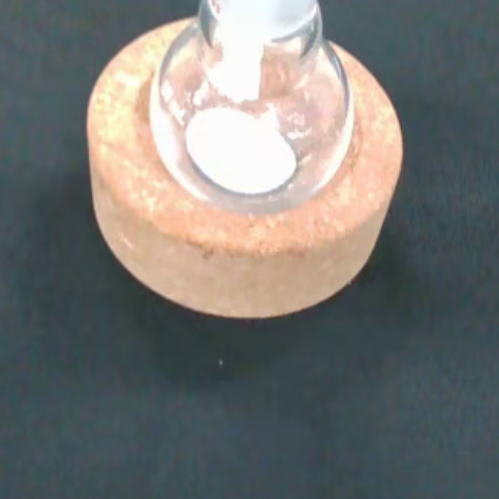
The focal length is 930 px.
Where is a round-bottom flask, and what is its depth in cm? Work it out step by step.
Position in the image: (251, 92)
Opposite edges: (152, 88), (349, 88)
Apparent span = 349 − 152 = 197 px
Physical span ≈ 4.8 cm
Distance from the camera = focal length × physical span ÷ apparent span = 930 × 4.8 ÷ 197 = 22.7 cm
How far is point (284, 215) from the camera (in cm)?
22.0
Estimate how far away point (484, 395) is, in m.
0.240
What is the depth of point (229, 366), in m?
0.232
